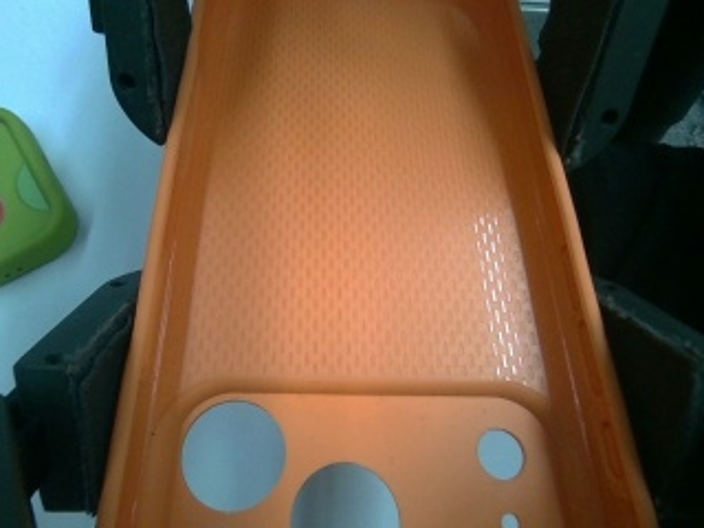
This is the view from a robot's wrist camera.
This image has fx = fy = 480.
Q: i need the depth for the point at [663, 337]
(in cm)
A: The camera is 6.4cm from the point at [663, 337].
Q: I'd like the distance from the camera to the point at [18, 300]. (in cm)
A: Close to 16.6cm.
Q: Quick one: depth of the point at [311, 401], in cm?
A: Approximately 7.2cm.
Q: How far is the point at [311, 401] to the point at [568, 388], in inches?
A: About 1.6in apart.
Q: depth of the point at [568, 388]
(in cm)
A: Somewhere near 7.7cm.
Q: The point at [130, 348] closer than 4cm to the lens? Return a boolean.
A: false
